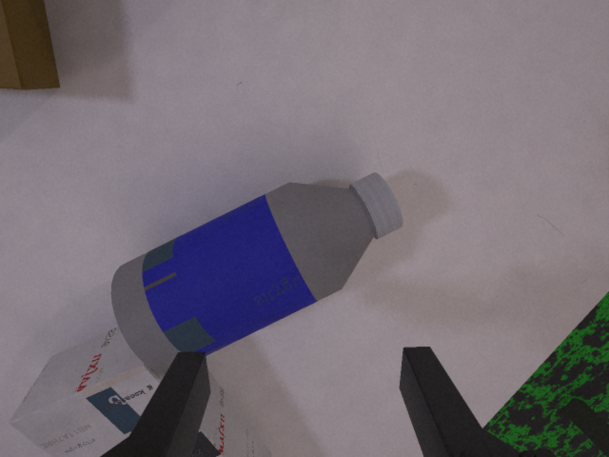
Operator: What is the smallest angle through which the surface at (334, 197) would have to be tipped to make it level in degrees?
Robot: 69
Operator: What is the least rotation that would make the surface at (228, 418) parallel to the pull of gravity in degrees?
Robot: 0
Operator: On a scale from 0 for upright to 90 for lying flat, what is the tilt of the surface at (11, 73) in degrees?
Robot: 90
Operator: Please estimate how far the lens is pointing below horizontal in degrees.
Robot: 64
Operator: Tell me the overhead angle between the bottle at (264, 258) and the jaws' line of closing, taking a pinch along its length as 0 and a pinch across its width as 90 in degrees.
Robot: 23
